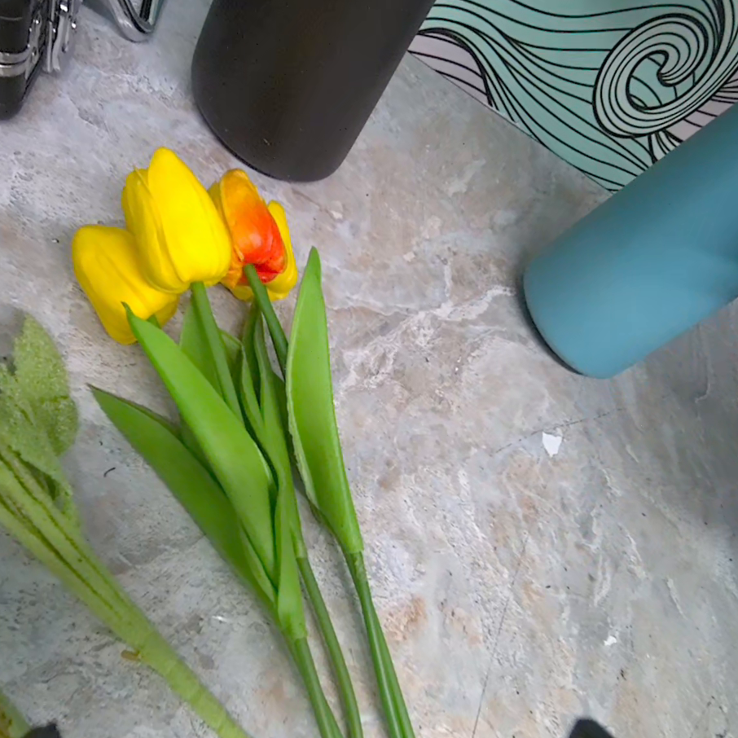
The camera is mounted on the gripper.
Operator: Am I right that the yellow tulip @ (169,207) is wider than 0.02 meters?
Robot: yes
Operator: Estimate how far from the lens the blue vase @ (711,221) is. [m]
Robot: approx. 0.296 meters
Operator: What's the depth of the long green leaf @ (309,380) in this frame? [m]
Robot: approx. 0.230 meters
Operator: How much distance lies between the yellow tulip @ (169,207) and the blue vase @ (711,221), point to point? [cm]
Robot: approx. 28.7 centimeters
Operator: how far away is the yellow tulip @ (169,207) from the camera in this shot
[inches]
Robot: approx. 7.6 inches
